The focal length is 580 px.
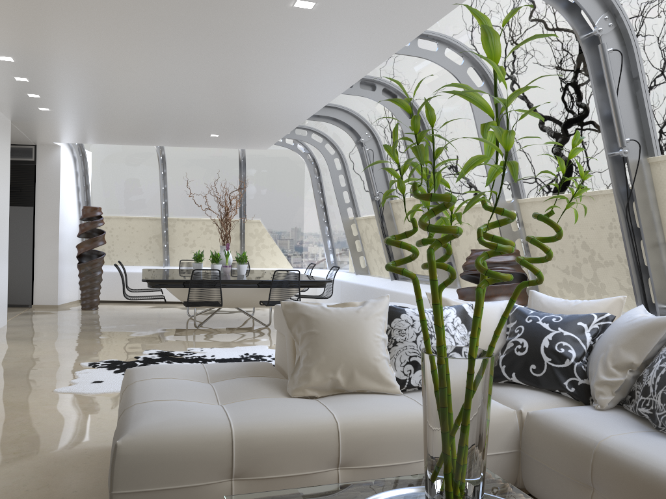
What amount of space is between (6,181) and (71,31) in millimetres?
4250

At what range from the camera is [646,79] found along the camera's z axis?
411cm

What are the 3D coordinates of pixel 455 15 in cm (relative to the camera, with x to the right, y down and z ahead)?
(106, -203, 499)

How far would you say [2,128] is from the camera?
773 cm

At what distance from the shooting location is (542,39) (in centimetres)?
481

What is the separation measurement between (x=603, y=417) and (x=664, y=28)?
2.78 meters

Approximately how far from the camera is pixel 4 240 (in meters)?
7.97

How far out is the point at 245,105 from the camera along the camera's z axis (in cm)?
697

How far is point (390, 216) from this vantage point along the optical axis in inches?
339

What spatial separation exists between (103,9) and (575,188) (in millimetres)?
4072

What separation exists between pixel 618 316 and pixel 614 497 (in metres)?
1.35

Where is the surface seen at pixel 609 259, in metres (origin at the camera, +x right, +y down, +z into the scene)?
(2.31, 0.08, 4.82)

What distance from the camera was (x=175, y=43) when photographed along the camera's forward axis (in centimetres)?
486

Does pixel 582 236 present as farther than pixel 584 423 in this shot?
Yes

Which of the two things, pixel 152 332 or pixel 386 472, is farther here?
pixel 152 332

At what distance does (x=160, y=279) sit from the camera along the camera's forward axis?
23.5ft

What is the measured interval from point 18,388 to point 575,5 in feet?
17.1

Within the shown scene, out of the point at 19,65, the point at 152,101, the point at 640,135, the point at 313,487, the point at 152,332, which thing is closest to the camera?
the point at 313,487

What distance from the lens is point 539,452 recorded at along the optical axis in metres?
2.64

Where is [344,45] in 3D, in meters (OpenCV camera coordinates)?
(0.09, -1.70, 4.80)

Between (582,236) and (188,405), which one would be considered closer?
(188,405)

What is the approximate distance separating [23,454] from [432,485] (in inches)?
107

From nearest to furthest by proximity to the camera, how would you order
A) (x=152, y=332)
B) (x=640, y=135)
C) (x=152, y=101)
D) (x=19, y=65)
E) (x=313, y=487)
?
(x=313, y=487) → (x=640, y=135) → (x=19, y=65) → (x=152, y=101) → (x=152, y=332)
